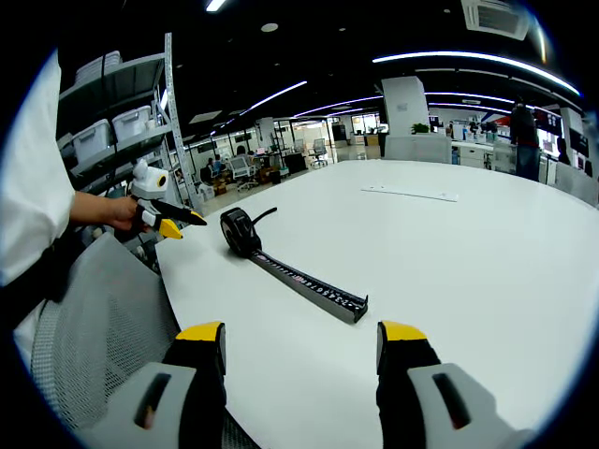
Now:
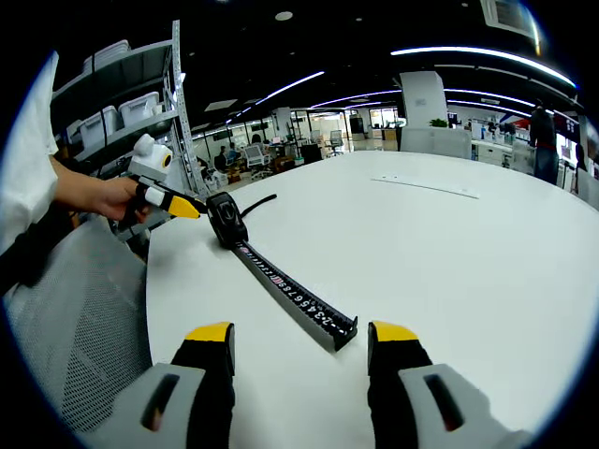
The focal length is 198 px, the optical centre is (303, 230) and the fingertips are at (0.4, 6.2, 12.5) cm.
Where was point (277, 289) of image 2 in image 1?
[301, 286]
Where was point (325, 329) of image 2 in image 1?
[345, 308]
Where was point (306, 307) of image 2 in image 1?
[327, 295]
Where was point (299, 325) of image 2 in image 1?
[324, 309]
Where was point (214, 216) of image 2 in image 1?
[231, 229]
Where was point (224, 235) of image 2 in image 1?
[240, 246]
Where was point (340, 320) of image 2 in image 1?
[354, 300]
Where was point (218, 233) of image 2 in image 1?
[234, 244]
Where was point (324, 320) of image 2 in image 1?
[343, 302]
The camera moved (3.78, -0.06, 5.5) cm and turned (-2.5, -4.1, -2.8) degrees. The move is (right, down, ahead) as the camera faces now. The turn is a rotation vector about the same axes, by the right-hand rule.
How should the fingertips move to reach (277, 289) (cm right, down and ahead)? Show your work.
Same point in image 1: (301, 286)
Lens distortion: small
Without the rotation = (301, 286) rotated by (2.5, 4.1, 2.8) degrees = (313, 277)
Parallax in x = 313 - 277 = 36 px
Pixels from centre = 313 - 303 = 10 px
Depth = (focal length * move right - pixels from centre * move ahead) / parallax = (198 * 3.78 - 10 * 5.5) / 36 = (748.44 - 55) / 36 = 693.44 / 36 = 19.3 cm
Right of the camera ~ -2.6 cm
Down from the camera ~ 5.9 cm
From the fingertips = (right, down, depth) - fingertips = (-2.6, 5.9, 19.3) - (0.4, 6.2, 12.5) = (-3.0, -0.3, 6.8) cm
If I closed now, would that point be between the fingertips? no
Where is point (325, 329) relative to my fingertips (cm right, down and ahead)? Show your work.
Same point in image 1: (345, 308)
Lens distortion: small
Without the rotation = (345, 308) rotated by (2.5, 4.1, 2.8) degrees = (356, 302)
Parallax in x = 356 - 325 = 31 px
Pixels from centre = 356 - 303 = 53 px
Depth = (focal length * move right - pixels from centre * move ahead) / parallax = (198 * 3.78 - 53 * 5.5) / 31 = (748.44 - 291.5) / 31 = 456.94 / 31 = 14.7 cm
Right of the camera ~ 1.8 cm
Down from the camera ~ 8.1 cm
From the fingertips = (right, down, depth) - fingertips = (1.8, 8.1, 14.7) - (0.4, 6.2, 12.5) = (1.4, 1.9, 2.2) cm
If I closed now, would that point be between the fingertips? no
